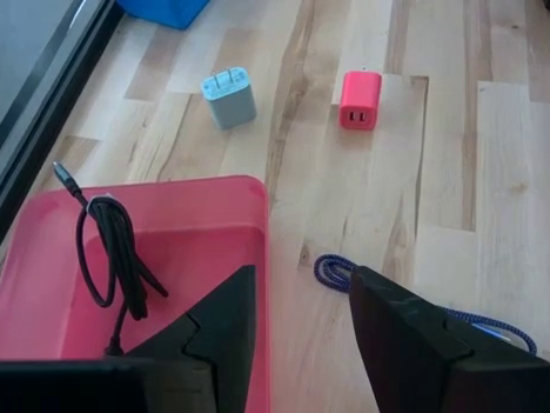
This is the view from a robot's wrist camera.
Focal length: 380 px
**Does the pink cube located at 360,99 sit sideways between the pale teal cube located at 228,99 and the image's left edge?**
No.

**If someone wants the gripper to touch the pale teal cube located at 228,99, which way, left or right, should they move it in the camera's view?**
Left.

